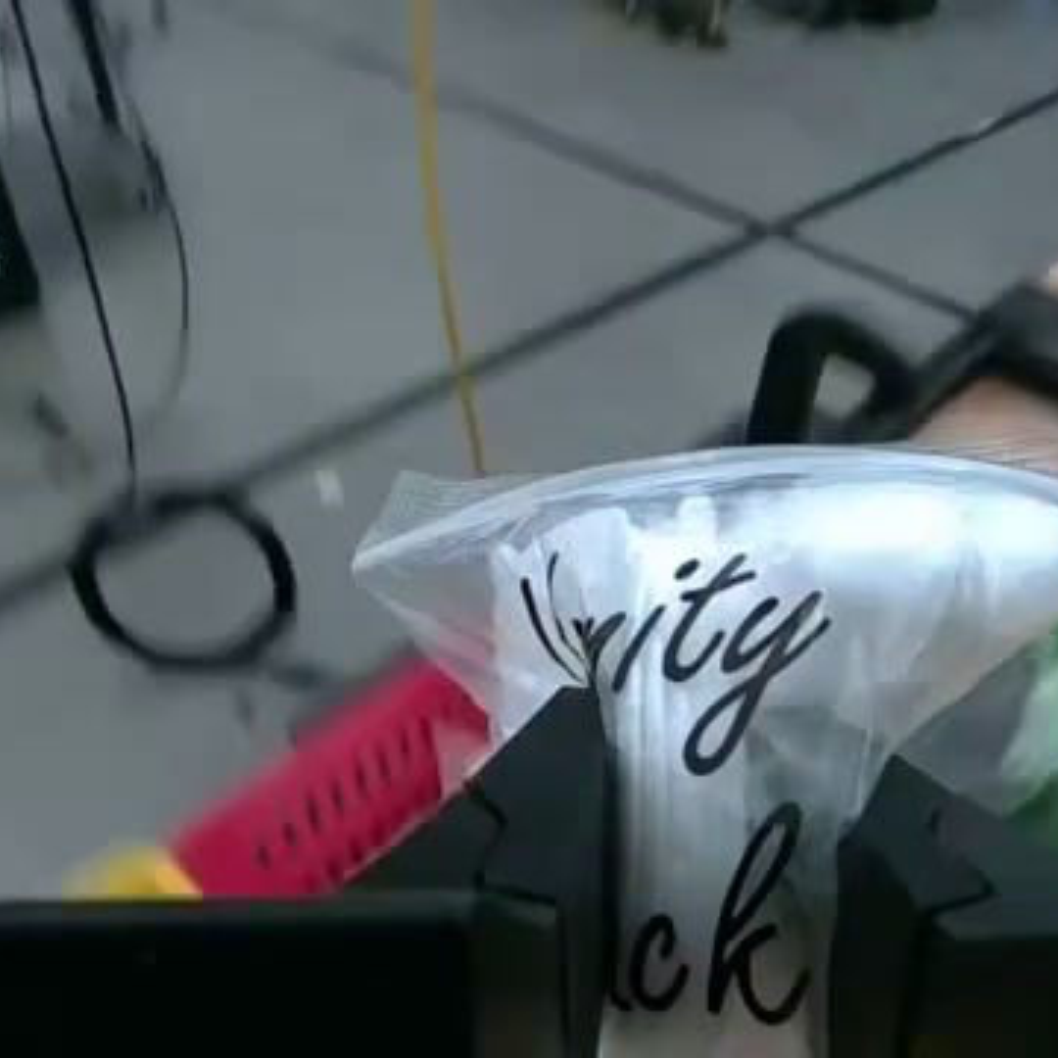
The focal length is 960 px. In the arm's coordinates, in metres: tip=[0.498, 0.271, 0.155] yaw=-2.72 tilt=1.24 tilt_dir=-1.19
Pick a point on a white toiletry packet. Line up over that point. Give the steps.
White toiletry packet: pixel (756, 630)
Spot straight below the gripper: (674, 705)
Offset right in the image: about 0.004 m
Offset up in the image: about -0.007 m (as if seen from straight overhead; perspective puts the point's pixel above the landing spot)
Image right, in the arm's axes = (cos(yaw), sin(yaw)) = (cos(-2.72), sin(-2.72)) = (-0.912, -0.409)
Image up, in the arm's axes = (-sin(yaw), cos(yaw)) = (0.409, -0.912)
Move = offset right * image right + offset up * image up = 0.004 * (-0.912, -0.409) + (-0.007) * (0.409, -0.912) = (-0.007, 0.005) m
Goal = tip + move = (0.498, 0.271) + (-0.007, 0.005) = (0.491, 0.276) m
Length of the move = sqrt((-0.007)^2 + 0.005^2) = 0.009 m
Lined up before the move (within 0.02 m)? 0.009 < 0.02, so yes
